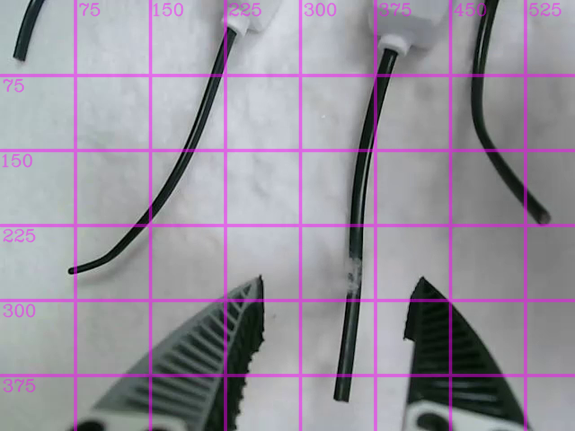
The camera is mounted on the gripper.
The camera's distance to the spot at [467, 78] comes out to 14 cm.
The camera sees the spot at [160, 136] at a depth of 17 cm.
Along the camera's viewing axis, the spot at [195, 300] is 16 cm out.
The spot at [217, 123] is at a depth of 16 cm.
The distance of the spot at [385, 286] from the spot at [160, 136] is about 11 cm.
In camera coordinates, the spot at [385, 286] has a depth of 15 cm.
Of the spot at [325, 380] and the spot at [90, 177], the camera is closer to the spot at [325, 380].
